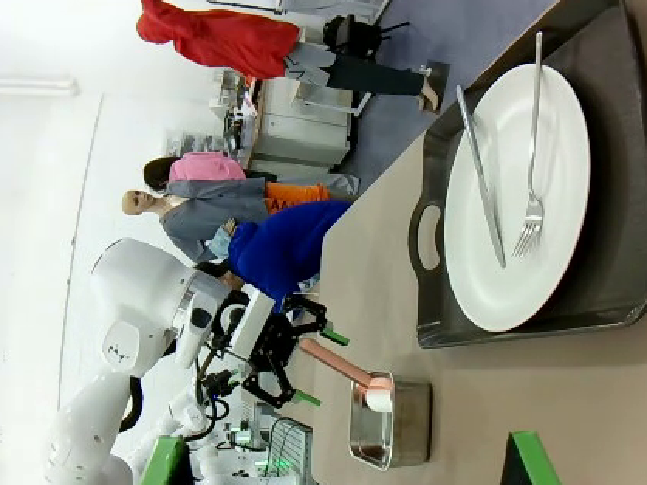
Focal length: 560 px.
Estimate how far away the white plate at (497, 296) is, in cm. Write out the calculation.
Physical span ≈ 21.4 cm
Edge pixels: (495, 330), (532, 106)
Span in the image = sqrt((532 - 495)^2 + (330 - 106)^2) = 227 px
Distance from the camera = focal length * physical span / span in the image = 560 * 21.4 / 227 = 52.8 cm
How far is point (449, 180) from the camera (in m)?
0.689
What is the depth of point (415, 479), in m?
0.716
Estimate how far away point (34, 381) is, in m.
4.396
